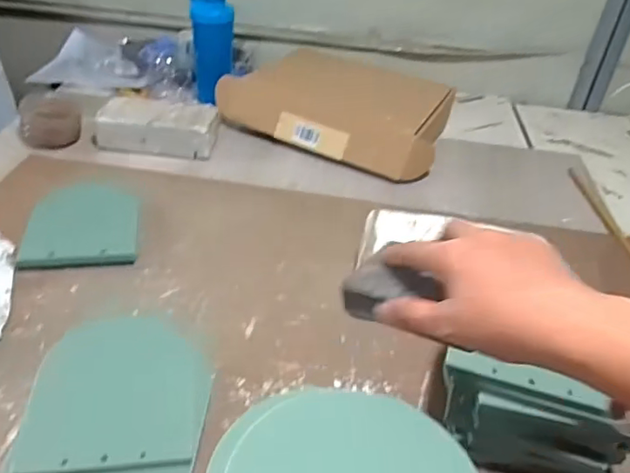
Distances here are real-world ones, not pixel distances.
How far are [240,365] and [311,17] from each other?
101.7 centimetres

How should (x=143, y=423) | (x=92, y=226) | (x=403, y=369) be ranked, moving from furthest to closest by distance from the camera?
1. (x=92, y=226)
2. (x=403, y=369)
3. (x=143, y=423)

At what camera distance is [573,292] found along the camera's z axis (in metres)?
0.307

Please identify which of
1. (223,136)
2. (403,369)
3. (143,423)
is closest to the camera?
(143,423)

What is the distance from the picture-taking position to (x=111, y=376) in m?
0.535

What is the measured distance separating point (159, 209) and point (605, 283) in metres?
0.697

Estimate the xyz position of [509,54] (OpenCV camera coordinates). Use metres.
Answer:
(0.460, -0.431, 1.349)

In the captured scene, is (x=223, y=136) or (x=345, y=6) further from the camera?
(x=345, y=6)

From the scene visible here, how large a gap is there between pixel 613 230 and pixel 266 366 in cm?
67.4

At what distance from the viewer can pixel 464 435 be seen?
1.853 ft

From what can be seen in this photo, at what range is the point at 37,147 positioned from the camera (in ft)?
3.301

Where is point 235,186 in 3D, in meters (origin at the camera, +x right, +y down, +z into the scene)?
(-0.140, -0.088, 0.994)

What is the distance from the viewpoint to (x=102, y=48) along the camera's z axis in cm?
133.9

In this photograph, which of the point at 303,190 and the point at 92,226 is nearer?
the point at 92,226

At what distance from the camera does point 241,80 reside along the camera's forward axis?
1118 millimetres

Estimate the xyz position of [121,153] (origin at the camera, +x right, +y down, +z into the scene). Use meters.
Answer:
(-0.357, -0.153, 1.037)

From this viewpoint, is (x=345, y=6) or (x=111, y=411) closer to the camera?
(x=111, y=411)

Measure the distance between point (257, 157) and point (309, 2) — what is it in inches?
21.30

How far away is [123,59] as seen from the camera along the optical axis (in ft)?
4.337

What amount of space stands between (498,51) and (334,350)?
3.122ft

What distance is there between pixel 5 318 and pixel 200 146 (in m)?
0.449

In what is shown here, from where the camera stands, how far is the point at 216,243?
0.836m

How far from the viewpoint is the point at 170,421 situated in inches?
20.21
